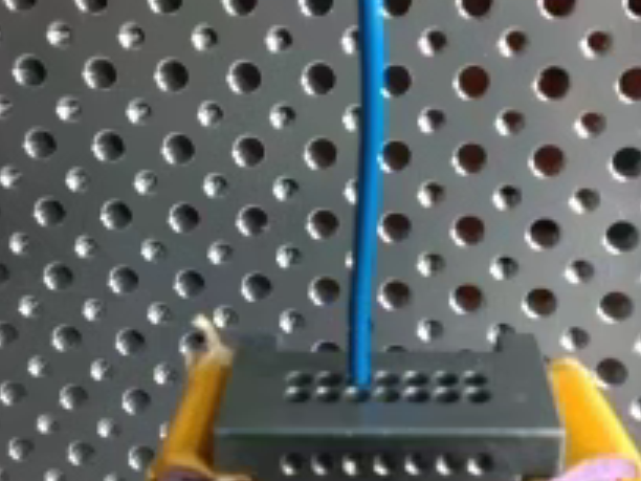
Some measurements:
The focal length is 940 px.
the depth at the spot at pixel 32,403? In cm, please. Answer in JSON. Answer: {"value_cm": 30}
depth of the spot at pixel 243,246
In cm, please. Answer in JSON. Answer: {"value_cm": 27}
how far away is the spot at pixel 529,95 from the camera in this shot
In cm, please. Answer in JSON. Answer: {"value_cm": 24}
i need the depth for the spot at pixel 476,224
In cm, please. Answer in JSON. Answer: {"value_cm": 26}
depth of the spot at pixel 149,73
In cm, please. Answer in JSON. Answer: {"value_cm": 26}
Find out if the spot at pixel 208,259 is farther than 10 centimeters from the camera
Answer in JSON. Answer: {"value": true}
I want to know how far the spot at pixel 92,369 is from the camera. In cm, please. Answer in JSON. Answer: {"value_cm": 29}
